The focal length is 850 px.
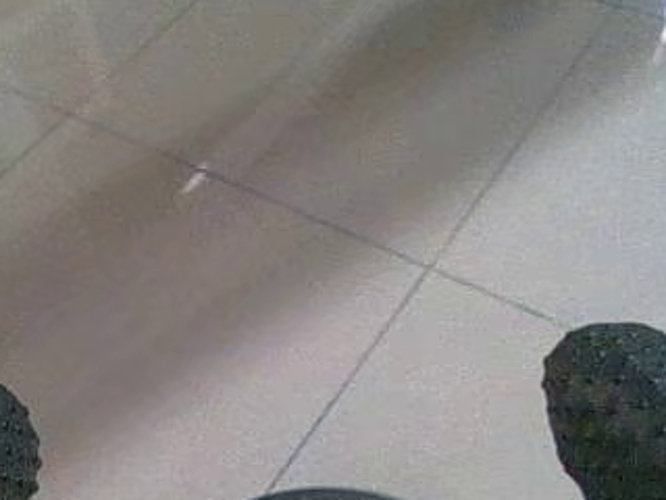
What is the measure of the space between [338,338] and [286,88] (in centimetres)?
36.1

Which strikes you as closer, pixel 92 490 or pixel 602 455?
pixel 602 455

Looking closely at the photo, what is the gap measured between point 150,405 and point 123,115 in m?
0.40

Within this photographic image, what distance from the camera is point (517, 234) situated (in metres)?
0.94

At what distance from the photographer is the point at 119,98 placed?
3.502 feet

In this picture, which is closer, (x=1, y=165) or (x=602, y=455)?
(x=602, y=455)

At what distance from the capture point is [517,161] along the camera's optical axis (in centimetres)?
99.8

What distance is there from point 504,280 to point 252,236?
0.27 metres

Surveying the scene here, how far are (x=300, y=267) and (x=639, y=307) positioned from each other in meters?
0.34

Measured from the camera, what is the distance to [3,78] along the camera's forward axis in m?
1.10

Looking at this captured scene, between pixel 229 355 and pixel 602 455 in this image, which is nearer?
pixel 602 455

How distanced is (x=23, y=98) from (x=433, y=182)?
1.727 ft

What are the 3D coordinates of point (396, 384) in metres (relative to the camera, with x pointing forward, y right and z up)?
(0.835, 0.061, -0.133)

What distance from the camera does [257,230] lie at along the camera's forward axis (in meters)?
0.94

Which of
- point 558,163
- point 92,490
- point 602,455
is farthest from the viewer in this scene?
point 558,163

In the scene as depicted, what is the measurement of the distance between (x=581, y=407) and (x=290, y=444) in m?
0.72

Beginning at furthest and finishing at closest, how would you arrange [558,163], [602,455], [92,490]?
[558,163]
[92,490]
[602,455]

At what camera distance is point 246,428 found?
0.80m

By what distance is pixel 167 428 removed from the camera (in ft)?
2.63

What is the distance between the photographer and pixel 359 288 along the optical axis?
898mm

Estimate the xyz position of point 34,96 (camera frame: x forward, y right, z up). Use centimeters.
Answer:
(107.4, -38.2, 19.5)

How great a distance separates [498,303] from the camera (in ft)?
2.92

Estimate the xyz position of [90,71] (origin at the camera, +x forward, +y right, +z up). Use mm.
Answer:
(1100, -315, 229)
